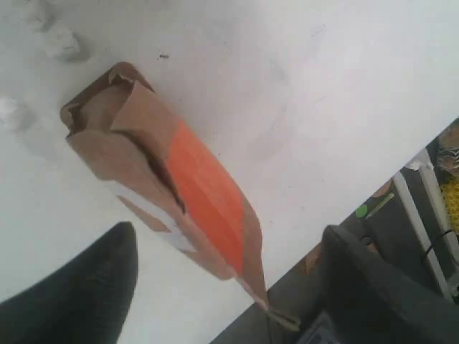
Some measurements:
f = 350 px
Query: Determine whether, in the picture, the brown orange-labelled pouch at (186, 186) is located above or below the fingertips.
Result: The brown orange-labelled pouch at (186, 186) appears above the fingertips in the picture.
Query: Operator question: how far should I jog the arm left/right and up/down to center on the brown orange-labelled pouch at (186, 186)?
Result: The offset is 1.6 cm left and 0.9 cm up.
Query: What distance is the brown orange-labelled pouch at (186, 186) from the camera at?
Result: Roughly 14.5 cm.
